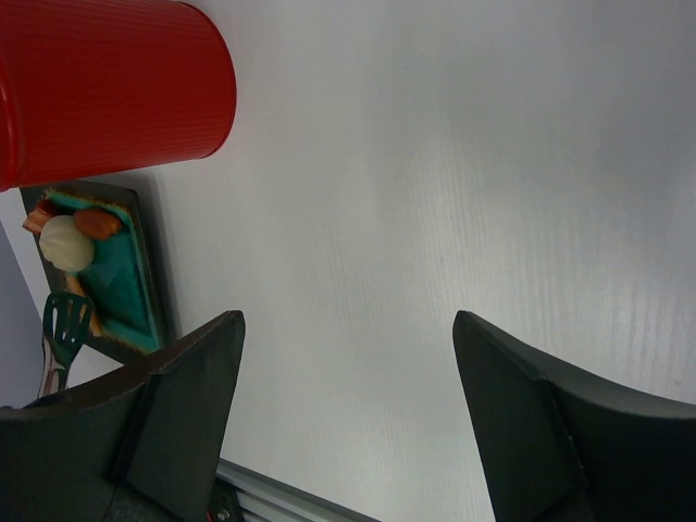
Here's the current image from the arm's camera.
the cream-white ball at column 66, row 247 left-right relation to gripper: left
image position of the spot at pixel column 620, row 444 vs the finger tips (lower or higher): lower
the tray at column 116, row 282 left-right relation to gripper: left
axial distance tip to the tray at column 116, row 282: 7.5 in
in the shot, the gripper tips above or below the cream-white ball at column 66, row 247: below
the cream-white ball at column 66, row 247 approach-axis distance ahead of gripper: 8.0 in
